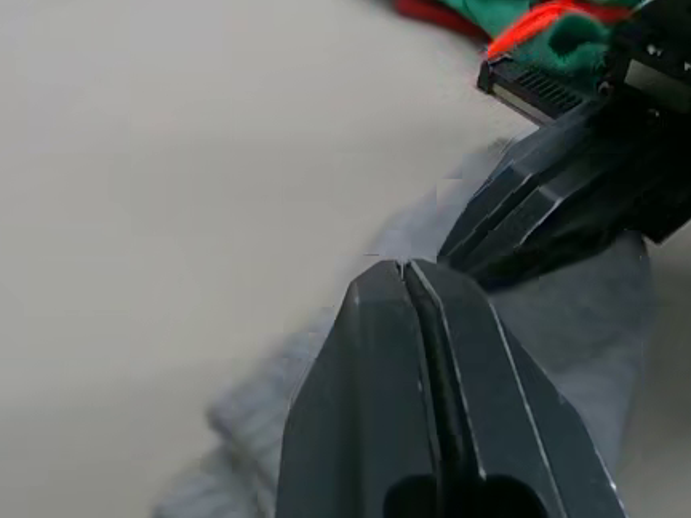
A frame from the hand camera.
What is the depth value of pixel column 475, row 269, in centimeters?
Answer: 14.5
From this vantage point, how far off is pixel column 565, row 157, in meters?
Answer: 0.160
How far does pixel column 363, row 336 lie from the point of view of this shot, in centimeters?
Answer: 7.1
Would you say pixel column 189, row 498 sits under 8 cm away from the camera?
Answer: no
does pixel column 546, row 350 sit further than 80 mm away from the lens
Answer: yes
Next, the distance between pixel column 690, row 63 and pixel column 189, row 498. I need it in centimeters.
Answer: 15.7
